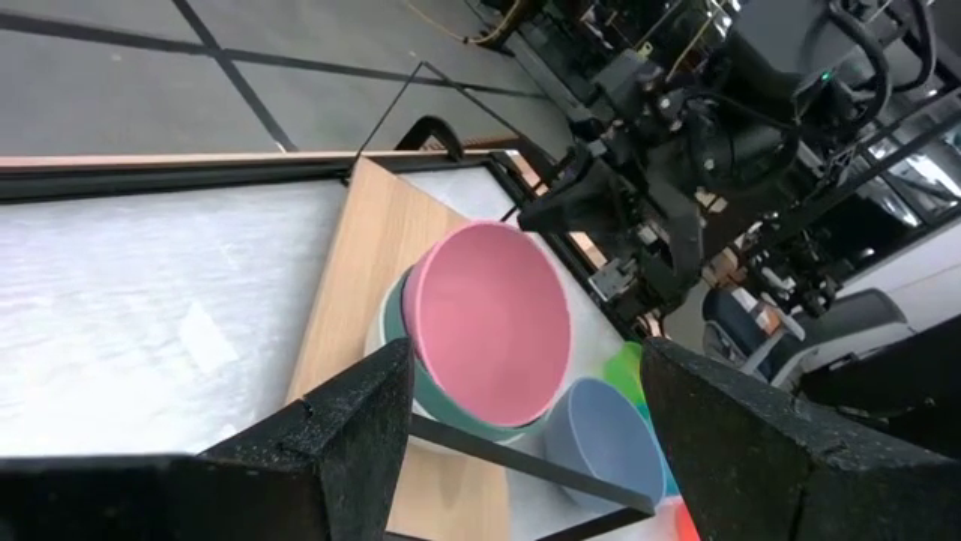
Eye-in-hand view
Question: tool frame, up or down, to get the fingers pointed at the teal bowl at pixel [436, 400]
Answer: down

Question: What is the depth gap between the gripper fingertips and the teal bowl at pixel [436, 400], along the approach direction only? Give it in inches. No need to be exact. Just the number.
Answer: 6

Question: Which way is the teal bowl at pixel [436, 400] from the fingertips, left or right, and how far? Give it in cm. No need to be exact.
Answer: left by 4

